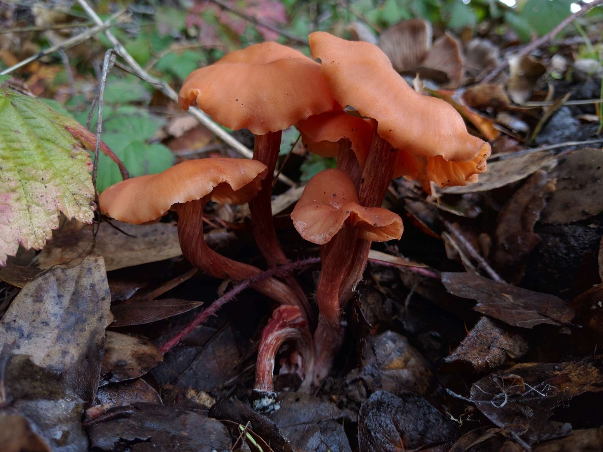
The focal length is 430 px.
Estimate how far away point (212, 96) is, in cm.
10.5
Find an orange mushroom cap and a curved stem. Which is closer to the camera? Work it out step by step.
Orange mushroom cap: at (391, 100), depth ≈ 9.2 cm
Curved stem: at (265, 213), depth ≈ 12.9 cm
Compare the depths: 9.2 < 12.9
Closer: orange mushroom cap
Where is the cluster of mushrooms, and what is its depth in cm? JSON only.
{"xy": [326, 197], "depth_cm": 10.8}
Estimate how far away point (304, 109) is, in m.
0.103
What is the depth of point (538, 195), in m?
0.131
